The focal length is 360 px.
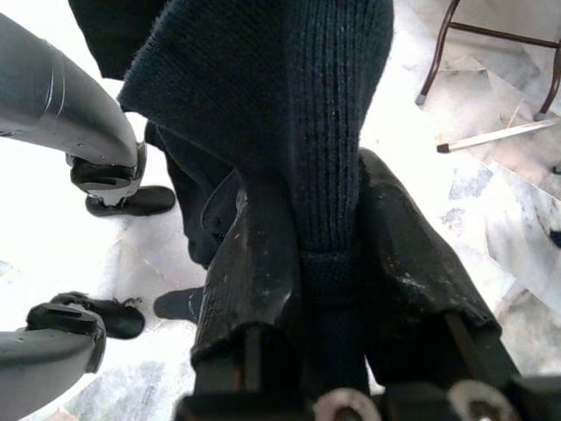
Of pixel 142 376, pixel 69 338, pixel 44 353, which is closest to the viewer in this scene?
pixel 44 353

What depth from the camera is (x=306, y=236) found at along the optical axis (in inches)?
2.61

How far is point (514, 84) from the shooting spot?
44.65 inches

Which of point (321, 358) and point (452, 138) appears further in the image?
point (452, 138)

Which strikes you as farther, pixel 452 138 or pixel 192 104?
pixel 452 138

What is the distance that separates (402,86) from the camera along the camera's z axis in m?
1.039

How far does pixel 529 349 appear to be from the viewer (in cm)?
95.1

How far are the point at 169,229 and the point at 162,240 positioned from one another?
30 millimetres

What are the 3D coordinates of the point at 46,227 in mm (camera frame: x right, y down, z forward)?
(-503, 44, 760)

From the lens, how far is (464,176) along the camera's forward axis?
1.019m

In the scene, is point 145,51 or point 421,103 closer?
point 145,51

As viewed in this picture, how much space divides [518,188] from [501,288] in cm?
30.7

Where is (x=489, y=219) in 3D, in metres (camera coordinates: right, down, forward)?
(0.599, 0.036, 1.008)

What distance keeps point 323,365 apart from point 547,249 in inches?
48.58

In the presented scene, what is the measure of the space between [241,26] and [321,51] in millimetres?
17

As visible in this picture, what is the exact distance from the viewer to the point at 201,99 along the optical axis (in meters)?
0.074

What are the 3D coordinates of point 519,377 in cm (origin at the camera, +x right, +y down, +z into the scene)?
(4.2, 3.0, 6.2)

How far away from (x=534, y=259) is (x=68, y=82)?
1182mm

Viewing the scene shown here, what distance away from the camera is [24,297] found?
0.724m

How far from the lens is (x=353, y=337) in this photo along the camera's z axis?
68 millimetres

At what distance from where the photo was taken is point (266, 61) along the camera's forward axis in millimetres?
68

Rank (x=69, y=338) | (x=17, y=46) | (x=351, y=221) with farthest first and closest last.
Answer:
(x=69, y=338) > (x=17, y=46) > (x=351, y=221)

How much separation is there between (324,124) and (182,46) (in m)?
0.032
